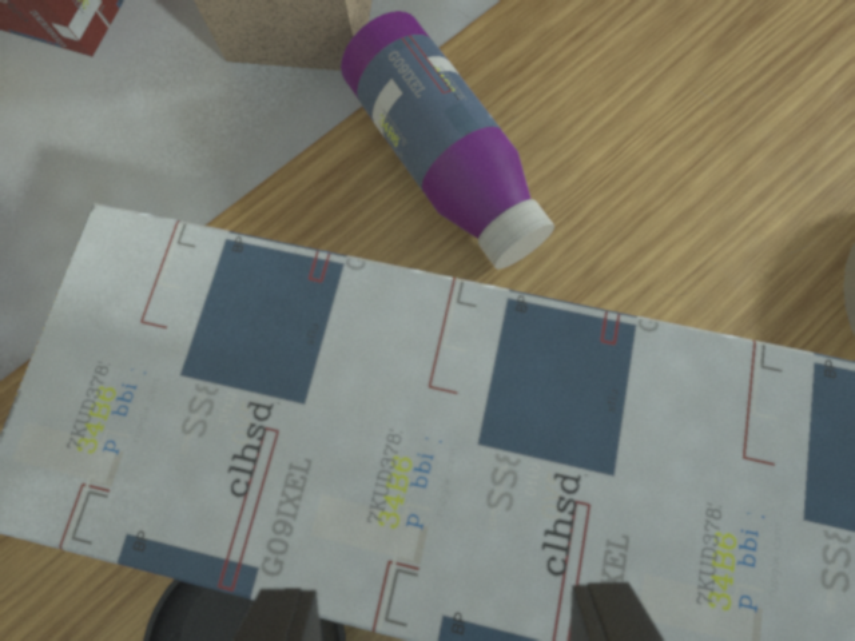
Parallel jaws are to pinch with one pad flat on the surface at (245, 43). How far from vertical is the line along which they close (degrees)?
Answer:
90
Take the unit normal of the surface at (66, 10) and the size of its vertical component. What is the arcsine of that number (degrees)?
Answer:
0
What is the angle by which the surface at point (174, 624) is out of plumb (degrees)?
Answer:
53
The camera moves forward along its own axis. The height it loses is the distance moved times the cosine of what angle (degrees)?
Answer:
15
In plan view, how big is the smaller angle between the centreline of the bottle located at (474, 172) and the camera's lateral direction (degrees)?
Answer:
57
